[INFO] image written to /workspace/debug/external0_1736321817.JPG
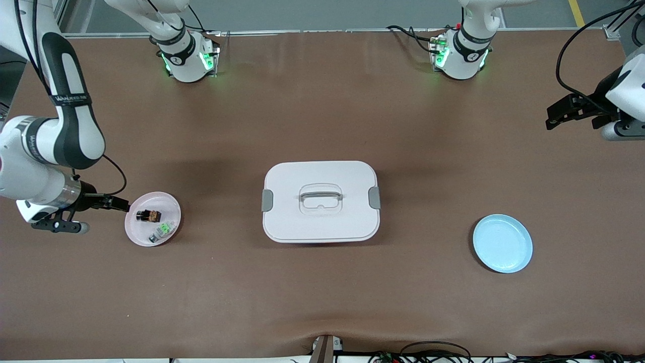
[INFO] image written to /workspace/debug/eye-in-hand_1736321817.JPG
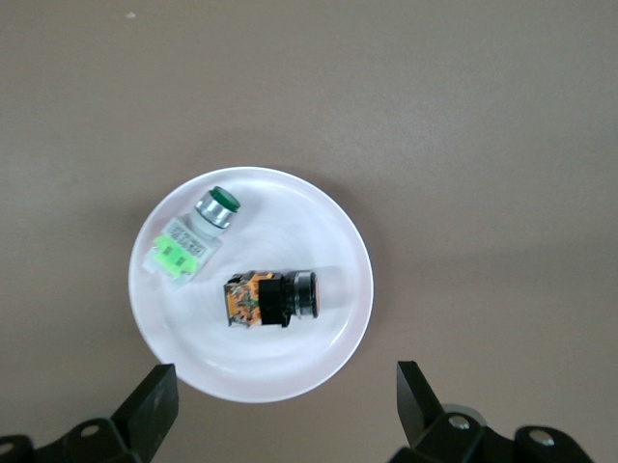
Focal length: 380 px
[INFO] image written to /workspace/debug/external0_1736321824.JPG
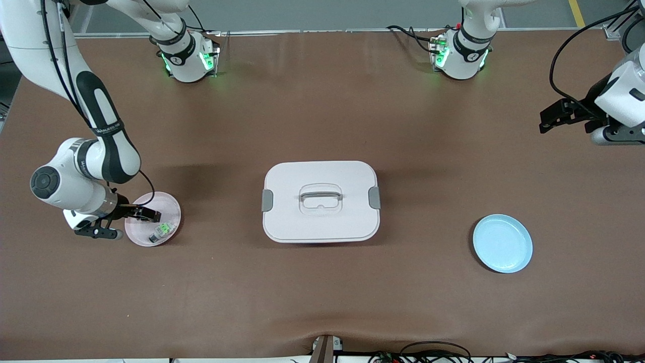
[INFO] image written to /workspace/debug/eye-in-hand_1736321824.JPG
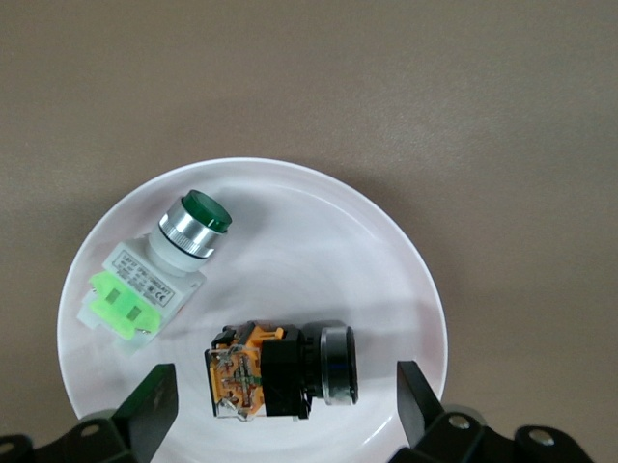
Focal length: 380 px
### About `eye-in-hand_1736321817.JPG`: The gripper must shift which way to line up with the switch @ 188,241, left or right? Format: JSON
{"result": "left"}

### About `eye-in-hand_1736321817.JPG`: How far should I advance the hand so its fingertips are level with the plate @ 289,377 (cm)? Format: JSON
{"result_cm": 13.3}

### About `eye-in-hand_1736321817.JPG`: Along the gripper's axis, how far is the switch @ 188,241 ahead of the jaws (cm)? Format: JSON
{"result_cm": 10.8}

